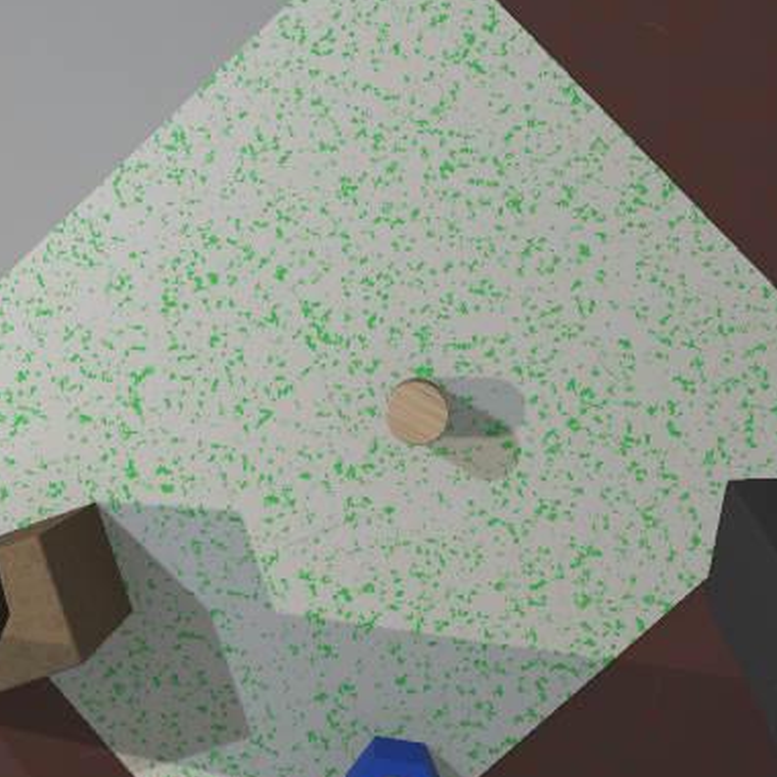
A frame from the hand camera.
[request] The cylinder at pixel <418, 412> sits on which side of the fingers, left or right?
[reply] right
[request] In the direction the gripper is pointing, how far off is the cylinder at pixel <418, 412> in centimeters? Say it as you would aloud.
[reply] twenty-two centimetres
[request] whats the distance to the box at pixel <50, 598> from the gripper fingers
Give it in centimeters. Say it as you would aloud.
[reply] twenty-seven centimetres
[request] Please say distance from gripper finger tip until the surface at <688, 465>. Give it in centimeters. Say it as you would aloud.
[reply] thirty-two centimetres
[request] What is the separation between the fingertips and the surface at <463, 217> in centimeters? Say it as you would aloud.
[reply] thirty centimetres
